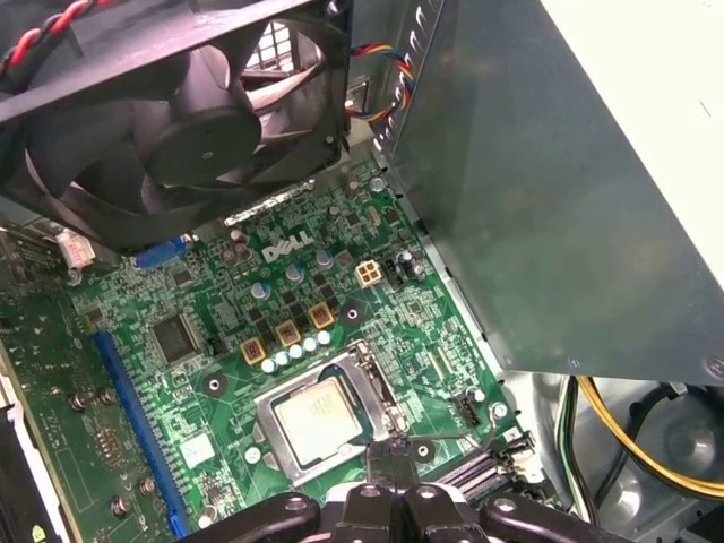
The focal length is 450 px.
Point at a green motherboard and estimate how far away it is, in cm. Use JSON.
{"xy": [203, 341], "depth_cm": 21.9}
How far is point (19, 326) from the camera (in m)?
0.157
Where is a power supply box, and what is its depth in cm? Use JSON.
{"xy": [544, 180], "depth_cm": 13.2}
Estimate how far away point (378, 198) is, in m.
0.240
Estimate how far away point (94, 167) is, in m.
0.132
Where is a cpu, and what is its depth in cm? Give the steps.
Pixel: (317, 422)
Opposite edges: (302, 388), (334, 453)
Size in pixels = √((334 - 302)² + (453 - 388)²) = 72 px
Physical size ≈ 3.4 cm
Depth = focal length · physical size / size in pixels = 450 · 3.4 / 72 = 21.2 cm
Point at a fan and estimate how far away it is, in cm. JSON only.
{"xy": [181, 125], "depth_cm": 12.0}
